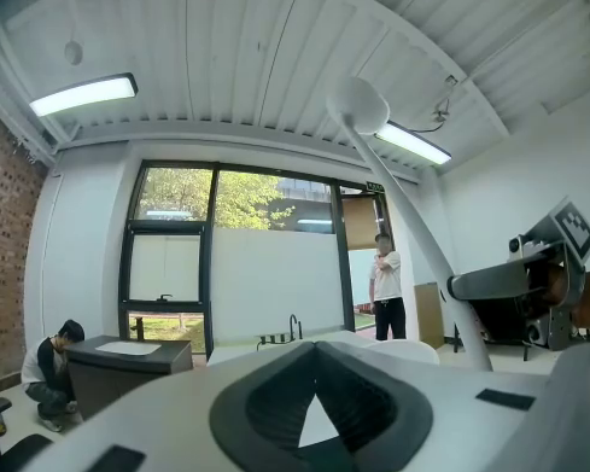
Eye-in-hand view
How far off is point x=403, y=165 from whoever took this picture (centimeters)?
319.4 centimeters
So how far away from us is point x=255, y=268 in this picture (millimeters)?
2381 millimeters
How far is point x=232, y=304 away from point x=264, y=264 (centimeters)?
66.2 centimeters
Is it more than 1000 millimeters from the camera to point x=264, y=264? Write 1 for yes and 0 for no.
1
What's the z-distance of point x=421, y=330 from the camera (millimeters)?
2425 millimeters
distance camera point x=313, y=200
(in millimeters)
2945 millimeters
